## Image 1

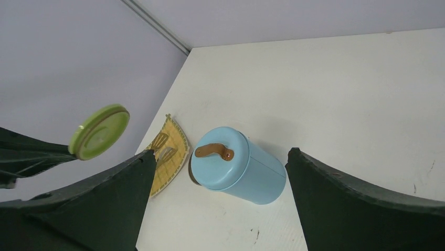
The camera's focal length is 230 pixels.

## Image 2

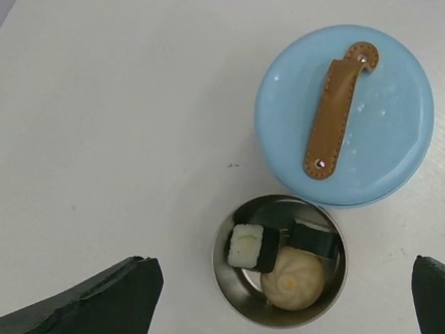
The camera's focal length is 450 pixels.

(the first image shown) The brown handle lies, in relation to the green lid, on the right side of it in the image.
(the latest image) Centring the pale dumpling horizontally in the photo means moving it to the left.
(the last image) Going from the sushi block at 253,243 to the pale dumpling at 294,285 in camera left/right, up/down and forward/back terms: 3.5 centimetres right, 3.6 centimetres down and 0.2 centimetres back.
